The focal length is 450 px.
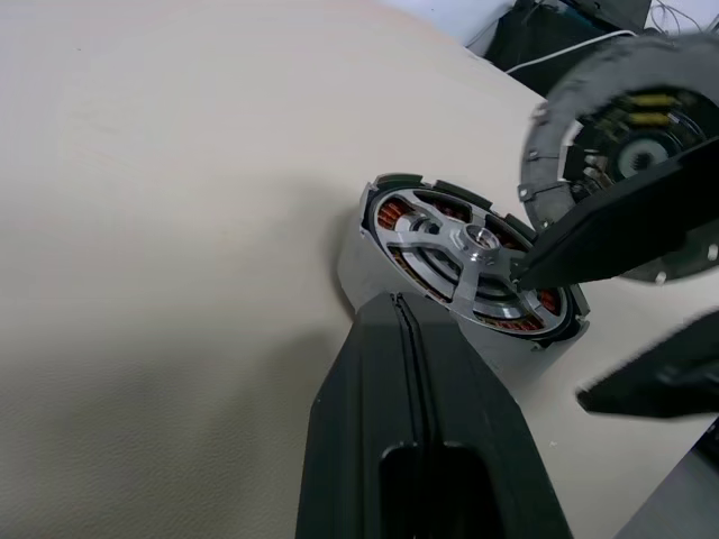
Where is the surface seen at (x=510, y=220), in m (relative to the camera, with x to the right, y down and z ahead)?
(0.069, -0.024, 0.199)

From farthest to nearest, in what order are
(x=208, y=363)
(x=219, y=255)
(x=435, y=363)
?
1. (x=219, y=255)
2. (x=208, y=363)
3. (x=435, y=363)

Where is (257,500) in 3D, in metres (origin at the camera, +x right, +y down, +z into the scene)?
(-0.023, 0.053, 0.102)

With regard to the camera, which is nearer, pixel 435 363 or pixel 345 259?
pixel 435 363

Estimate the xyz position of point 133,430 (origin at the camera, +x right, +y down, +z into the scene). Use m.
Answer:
(-0.052, 0.037, 0.102)

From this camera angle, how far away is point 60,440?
0.308 ft

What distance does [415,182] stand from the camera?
0.192 meters

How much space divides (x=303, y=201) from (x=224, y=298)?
0.248ft

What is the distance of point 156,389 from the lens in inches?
4.36

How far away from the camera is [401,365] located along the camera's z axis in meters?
0.067

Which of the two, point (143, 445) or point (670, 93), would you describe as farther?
point (670, 93)

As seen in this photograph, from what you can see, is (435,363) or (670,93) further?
(670,93)

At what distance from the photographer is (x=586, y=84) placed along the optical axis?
14.1cm

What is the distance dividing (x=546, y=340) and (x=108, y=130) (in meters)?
0.191

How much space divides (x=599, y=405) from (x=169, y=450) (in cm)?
10.4

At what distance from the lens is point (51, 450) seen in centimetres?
9.2

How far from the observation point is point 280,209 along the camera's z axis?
191 mm

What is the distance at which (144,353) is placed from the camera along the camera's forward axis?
0.117m

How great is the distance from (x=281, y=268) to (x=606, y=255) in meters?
0.108

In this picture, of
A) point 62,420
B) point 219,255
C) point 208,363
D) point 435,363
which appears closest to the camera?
point 435,363

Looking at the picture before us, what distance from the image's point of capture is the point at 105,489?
0.091 metres

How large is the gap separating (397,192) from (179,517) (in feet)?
0.434

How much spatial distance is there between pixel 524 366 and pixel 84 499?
12.8 centimetres
